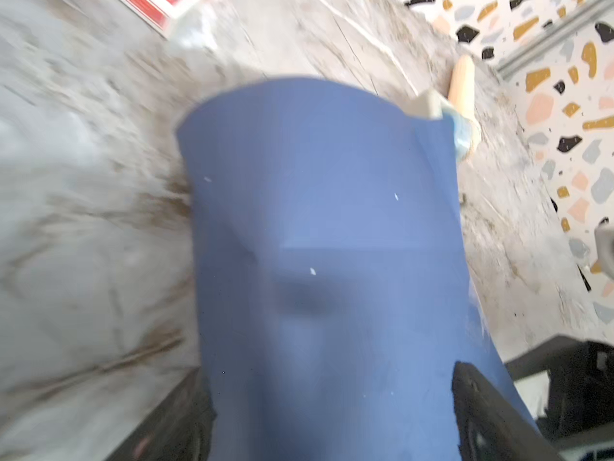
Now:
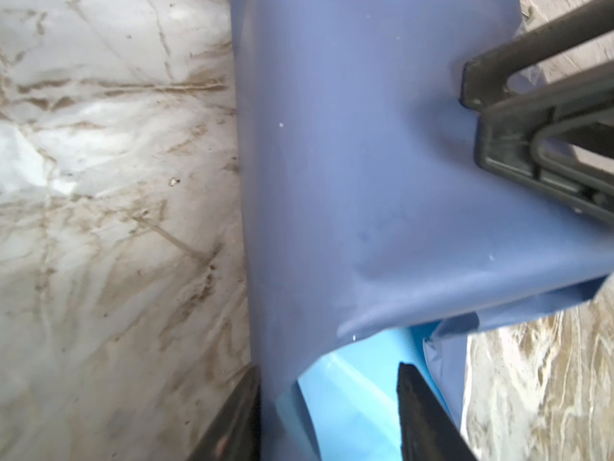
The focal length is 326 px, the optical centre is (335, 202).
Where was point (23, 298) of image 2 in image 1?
out of view
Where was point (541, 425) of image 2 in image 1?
out of view
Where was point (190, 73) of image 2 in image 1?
[144, 334]
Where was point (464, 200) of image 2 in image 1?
out of view
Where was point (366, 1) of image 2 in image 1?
[347, 359]
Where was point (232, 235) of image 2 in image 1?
out of view
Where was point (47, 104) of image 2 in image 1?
out of view
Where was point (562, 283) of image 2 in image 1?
out of view
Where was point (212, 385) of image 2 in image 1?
out of view
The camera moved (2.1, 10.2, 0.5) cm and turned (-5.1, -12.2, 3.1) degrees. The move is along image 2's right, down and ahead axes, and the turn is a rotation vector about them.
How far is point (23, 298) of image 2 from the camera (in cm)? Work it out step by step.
Same point in image 1: out of view, so can't triangulate
Depth ~ 10.6 cm
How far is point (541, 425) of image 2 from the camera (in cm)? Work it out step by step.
Same point in image 1: out of view, so can't triangulate
Depth ~ 18.8 cm
